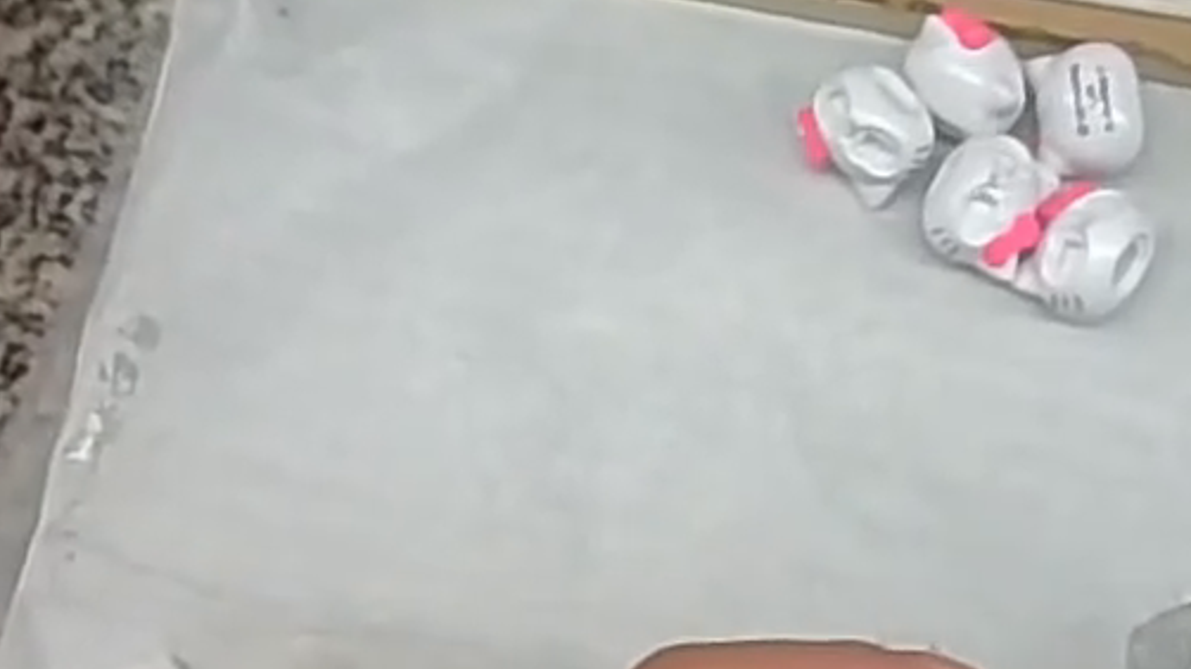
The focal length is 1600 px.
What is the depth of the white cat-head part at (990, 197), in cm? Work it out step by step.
Endpoints: (1010, 135), (961, 267)
Real size ≈ 2.8 cm
Size in the image = sqrt((1010 - 961)^2 + (267 - 135)^2) = 141 px
Depth = focal length * real size / size in the image = 1600 * 2.8 / 141 = 31.8 cm
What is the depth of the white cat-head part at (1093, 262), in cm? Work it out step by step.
Endpoints: (1093, 184), (1093, 324)
Real size ≈ 2.7 cm
Size in the image = 324 - 184 = 140 px
Depth = focal length * real size / size in the image = 1600 * 2.7 / 140 = 30.9 cm
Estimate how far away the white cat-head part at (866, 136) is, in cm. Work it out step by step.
Endpoints: (820, 83), (912, 181)
Real size ≈ 2.7 cm
Size in the image = sqrt((912 - 820)^2 + (181 - 83)^2) = 134 px
Depth = focal length * real size / size in the image = 1600 * 2.7 / 134 = 32.2 cm
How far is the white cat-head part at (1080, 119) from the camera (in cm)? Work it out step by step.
Endpoints: (1087, 42), (1087, 179)
Real size ≈ 2.7 cm
Size in the image = 179 - 42 = 137 px
Depth = focal length * real size / size in the image = 1600 * 2.7 / 137 = 31.5 cm
